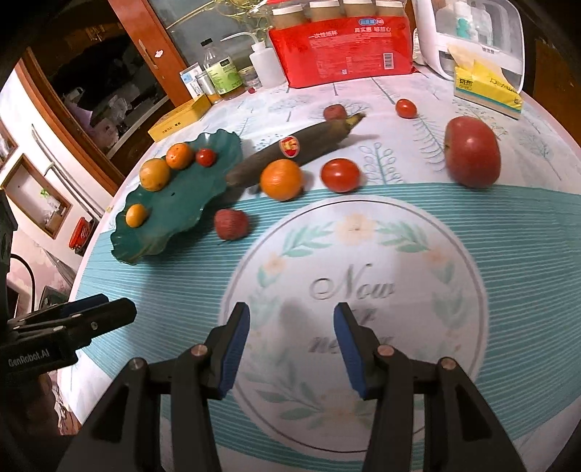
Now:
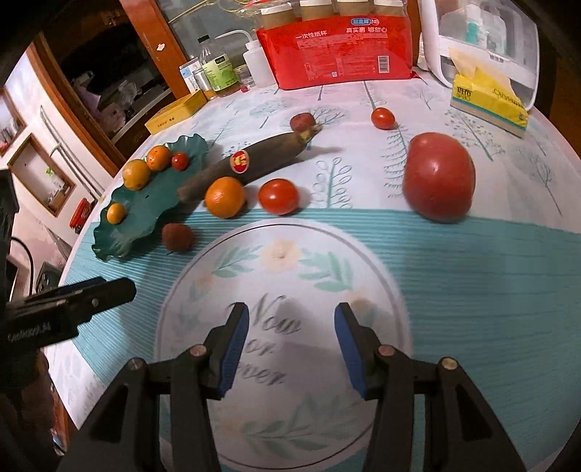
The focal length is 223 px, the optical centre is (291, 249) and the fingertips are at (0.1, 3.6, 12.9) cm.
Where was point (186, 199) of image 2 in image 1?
[236, 185]
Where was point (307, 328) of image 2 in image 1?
[402, 288]
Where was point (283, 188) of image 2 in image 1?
[345, 166]
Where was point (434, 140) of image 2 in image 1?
[467, 123]
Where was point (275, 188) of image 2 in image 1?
[337, 167]
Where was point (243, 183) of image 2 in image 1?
[298, 165]
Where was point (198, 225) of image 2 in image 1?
[251, 211]
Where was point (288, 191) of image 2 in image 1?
[350, 168]
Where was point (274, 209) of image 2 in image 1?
[339, 187]
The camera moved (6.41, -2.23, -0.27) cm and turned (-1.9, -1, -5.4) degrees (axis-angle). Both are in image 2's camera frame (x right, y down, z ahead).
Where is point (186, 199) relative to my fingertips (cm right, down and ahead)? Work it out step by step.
Same point in image 1: (236, 185)
Lens distortion: too large to triangulate
Depth by eye ≈ 20.3 cm
Right of the camera ≈ -10.6 cm
Down from the camera ≈ -5.1 cm
From the fingertips = (right, down, depth) - fingertips = (-10.6, -5.1, 20.3) - (0.1, 3.6, 12.9) = (-10.7, -8.7, 7.4) cm
Would closing now pinch that exact spot? no
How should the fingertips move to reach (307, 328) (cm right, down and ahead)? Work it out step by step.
Same point in image 1: (402, 288)
Lens distortion: too large to triangulate
Depth by eye ≈ 13.9 cm
Right of the camera ≈ 1.1 cm
Down from the camera ≈ 5.1 cm
From the fingertips = (right, down, depth) - fingertips = (1.1, 5.1, 13.9) - (0.1, 3.6, 12.9) = (1.0, 1.5, 1.0) cm
Would closing now pinch that exact spot? maybe
